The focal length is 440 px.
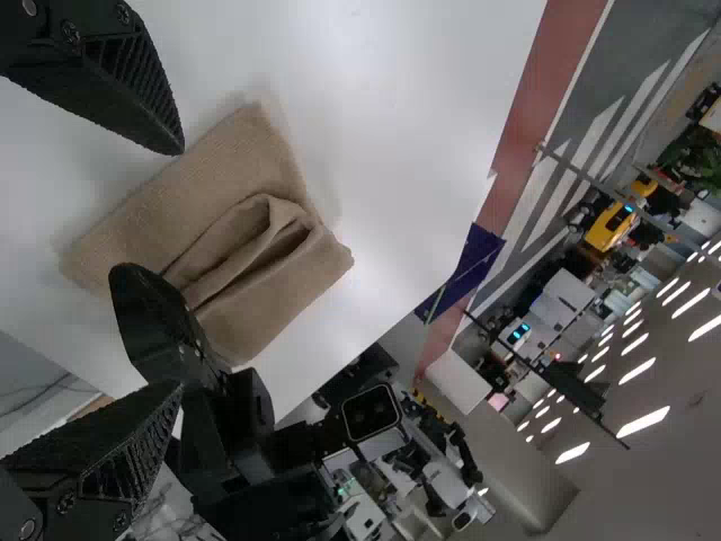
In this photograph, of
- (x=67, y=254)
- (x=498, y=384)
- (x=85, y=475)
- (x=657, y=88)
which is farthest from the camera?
(x=498, y=384)

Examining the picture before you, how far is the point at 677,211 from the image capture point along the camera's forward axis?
8457mm

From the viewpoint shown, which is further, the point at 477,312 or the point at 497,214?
the point at 477,312

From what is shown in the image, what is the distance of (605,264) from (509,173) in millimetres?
6049

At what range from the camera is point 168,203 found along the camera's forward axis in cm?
31.1

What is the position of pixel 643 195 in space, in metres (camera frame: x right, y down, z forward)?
(4.930, -1.229, 7.611)

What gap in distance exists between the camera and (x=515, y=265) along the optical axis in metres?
6.159

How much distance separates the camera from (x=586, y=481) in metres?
5.766

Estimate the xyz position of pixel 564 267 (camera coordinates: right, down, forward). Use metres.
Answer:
(3.966, 0.027, 8.521)

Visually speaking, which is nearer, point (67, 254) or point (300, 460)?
point (67, 254)

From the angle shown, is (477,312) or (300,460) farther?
(477,312)

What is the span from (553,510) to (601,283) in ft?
15.107

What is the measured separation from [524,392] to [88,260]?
10069mm

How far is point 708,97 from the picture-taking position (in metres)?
6.819

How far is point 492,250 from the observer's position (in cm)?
234.6

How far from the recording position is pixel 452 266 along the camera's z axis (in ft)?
3.024

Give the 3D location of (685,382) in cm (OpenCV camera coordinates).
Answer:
(415.4, 148.6, 558.2)

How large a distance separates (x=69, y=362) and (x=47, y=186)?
6.58 inches

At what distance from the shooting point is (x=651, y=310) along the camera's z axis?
8.639 meters

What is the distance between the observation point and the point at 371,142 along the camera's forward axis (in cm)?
43.8

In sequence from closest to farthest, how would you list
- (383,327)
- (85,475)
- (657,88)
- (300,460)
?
(85,475)
(300,460)
(383,327)
(657,88)

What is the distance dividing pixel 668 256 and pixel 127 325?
10.944 m

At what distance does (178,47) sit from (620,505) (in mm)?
6003
